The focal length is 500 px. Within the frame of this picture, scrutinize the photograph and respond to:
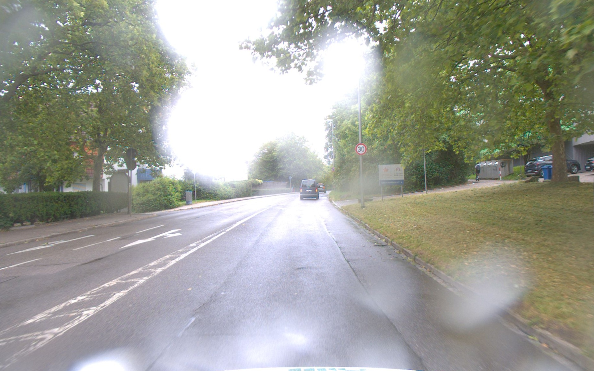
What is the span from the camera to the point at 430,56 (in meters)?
8.15

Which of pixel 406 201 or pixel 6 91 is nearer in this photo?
pixel 6 91

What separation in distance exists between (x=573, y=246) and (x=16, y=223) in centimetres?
1986

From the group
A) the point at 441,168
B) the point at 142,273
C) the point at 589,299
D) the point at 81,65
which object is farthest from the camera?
the point at 441,168

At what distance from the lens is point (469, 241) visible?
1052 cm

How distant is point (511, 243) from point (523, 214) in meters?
4.79

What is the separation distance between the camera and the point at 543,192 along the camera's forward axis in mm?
19288

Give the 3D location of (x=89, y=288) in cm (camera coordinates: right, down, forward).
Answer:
(-319, 152, 751)

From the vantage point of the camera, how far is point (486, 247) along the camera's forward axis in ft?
31.0

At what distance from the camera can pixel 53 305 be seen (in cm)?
658

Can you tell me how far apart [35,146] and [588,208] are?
1953cm

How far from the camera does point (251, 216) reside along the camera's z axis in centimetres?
2351

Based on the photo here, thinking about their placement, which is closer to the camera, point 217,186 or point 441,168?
point 441,168

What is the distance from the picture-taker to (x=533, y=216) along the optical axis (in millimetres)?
13600

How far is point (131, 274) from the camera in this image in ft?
28.7

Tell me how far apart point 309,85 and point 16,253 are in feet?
28.8

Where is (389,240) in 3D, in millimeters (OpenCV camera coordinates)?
(2345, 1489, 13410)

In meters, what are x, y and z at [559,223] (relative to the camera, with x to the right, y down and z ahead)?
(6.08, 0.93, 11.78)

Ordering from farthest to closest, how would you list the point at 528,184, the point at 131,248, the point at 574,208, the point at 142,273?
the point at 528,184 > the point at 574,208 > the point at 131,248 > the point at 142,273

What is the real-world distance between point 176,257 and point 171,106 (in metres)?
14.8

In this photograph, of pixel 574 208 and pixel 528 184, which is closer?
pixel 574 208

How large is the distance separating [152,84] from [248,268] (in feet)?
44.0

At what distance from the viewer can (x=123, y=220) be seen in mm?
24622
